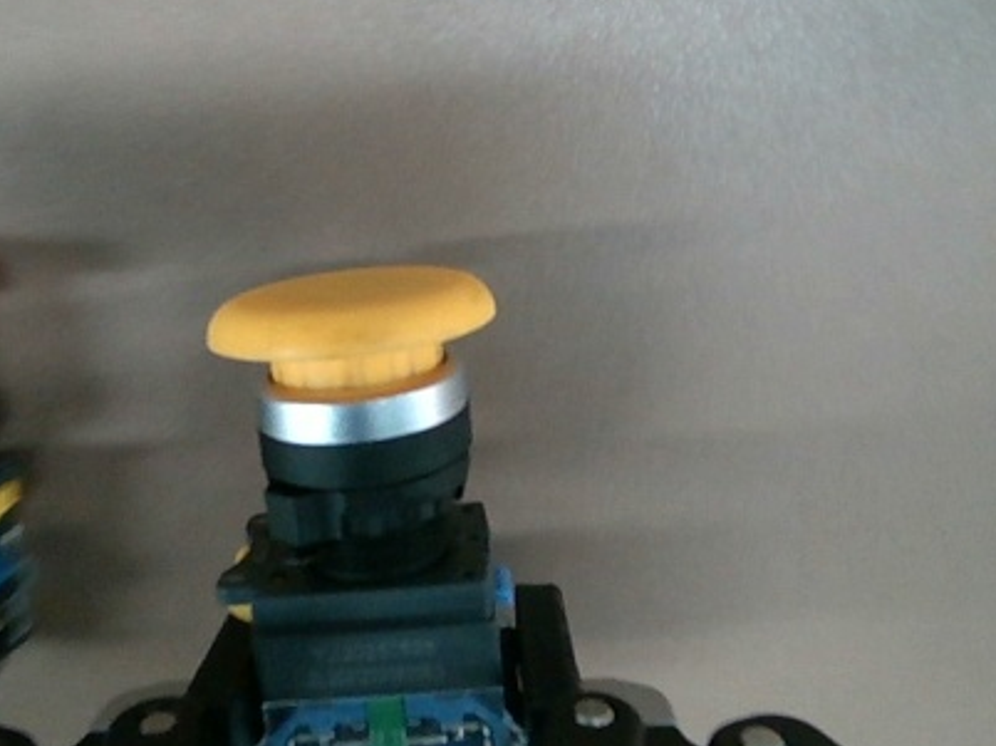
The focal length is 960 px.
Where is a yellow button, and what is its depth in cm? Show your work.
Location: (370, 325)
Opposite edges: (208, 338), (485, 322)
Size in the image = √((485 − 208)² + (338 − 322)²) = 277 px
Actual size ≈ 3.6 cm
Distance from the camera = focal length × actual size ÷ size in the image = 960 × 3.6 ÷ 277 = 12.5 cm
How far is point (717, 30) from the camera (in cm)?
16.2
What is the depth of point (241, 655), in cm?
13.5
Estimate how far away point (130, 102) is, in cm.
16.6
